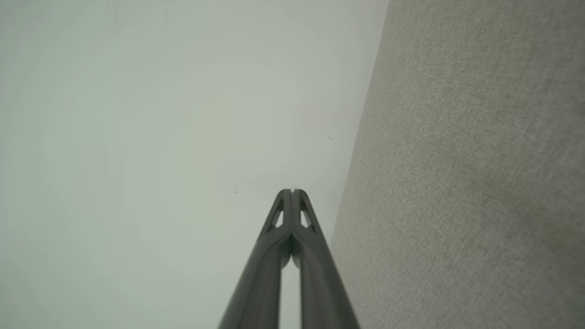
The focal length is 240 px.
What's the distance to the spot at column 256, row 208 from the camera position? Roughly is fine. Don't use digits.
Twenty-five inches

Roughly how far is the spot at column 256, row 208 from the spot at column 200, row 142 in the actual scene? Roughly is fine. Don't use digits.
Nine inches

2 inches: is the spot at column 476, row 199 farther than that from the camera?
Yes

